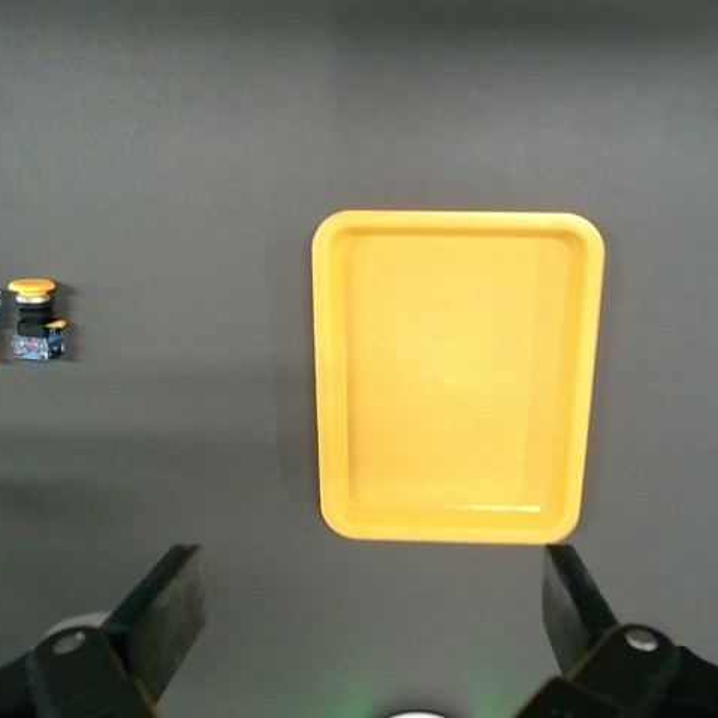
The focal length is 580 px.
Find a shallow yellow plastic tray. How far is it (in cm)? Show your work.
Pixel: (458, 317)
Endpoints: (454, 540), (459, 212)
Size in pixels = sqrt((459 - 454)**2 + (540 - 212)**2) = 328 px
Physical size ~ 33.6 cm
Distance from the camera = focal length * physical size / size in pixels = 580 * 33.6 / 328 = 59.4 cm
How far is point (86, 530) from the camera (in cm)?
65.9
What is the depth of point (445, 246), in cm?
55.3
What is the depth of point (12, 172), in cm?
56.0
